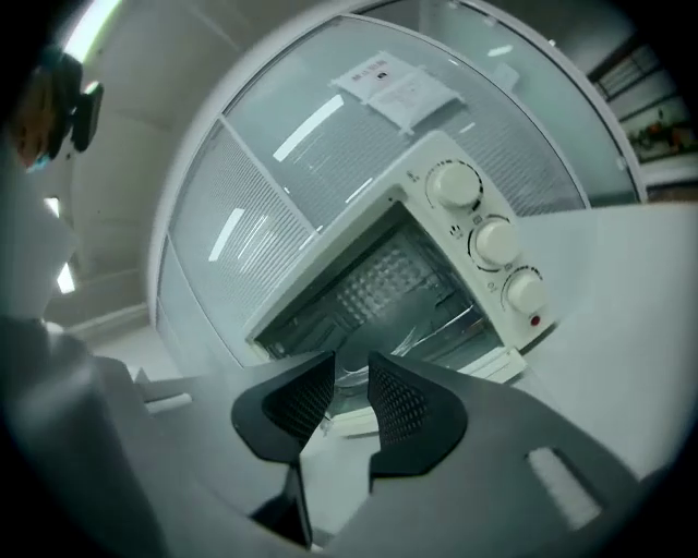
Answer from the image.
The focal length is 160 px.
**Question:** Find the depth of the point at [343, 144]. [centimeters]
**Answer:** 55.5

**Question:** Which is the closer of the two, the point at [235, 253] or the point at [480, 213]?
**Answer:** point at [480, 213]

**Question:** Work out how far the oven knobs at [493, 241] is from the camera's viewpoint. [centimeters]
**Answer:** 11.0

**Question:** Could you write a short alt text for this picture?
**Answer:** A fisheye view of a gripper's black-tipped jaws in front of a white toaster oven on a white surface.

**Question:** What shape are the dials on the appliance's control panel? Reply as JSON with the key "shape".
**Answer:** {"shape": "round"}

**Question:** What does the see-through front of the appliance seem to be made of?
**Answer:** Clear glass

